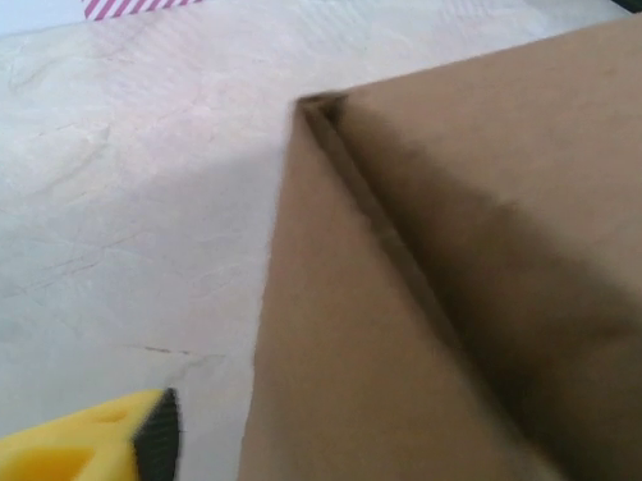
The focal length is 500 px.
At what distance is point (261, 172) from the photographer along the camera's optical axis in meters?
0.263

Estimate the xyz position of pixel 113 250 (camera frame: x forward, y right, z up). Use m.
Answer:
(0.219, -0.093, -0.004)

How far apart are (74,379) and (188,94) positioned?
0.182 meters

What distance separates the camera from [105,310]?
0.200 m

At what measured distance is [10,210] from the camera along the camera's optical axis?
22.3 centimetres

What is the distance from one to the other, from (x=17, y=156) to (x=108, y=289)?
0.328 feet

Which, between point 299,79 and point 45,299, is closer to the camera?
point 45,299

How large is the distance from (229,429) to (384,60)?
10.45 inches

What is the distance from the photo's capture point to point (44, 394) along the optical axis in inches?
6.92

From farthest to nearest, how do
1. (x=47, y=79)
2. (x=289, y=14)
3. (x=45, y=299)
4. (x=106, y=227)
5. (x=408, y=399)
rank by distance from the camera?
1. (x=289, y=14)
2. (x=47, y=79)
3. (x=106, y=227)
4. (x=45, y=299)
5. (x=408, y=399)

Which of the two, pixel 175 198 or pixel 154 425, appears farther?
pixel 175 198

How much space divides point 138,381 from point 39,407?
3.5 centimetres

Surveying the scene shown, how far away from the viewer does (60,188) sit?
236 millimetres

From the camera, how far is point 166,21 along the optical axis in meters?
0.343

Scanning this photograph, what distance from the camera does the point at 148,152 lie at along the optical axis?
0.853 ft

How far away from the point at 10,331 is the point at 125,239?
2.37 inches

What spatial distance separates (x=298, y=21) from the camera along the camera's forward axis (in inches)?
14.42

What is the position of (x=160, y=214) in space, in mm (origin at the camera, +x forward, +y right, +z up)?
(235, -77, 13)

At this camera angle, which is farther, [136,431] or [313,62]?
[313,62]

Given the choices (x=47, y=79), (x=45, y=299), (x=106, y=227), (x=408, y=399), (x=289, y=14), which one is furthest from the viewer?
(x=289, y=14)

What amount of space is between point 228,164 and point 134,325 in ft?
0.335

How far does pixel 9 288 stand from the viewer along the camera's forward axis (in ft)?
0.653

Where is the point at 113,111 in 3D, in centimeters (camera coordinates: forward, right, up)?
(27.6, -11.9, 7.4)
